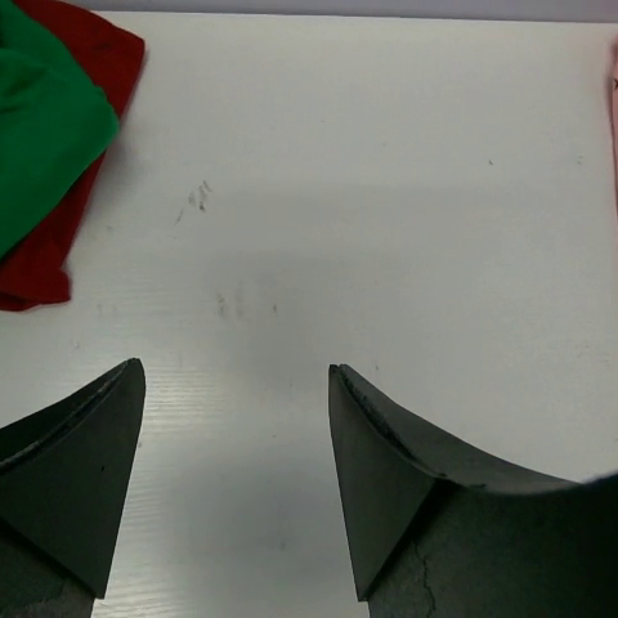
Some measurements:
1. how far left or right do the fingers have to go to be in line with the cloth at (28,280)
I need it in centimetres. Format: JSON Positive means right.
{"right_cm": -14.4}
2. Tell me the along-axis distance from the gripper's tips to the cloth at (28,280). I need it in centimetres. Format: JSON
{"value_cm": 14.2}
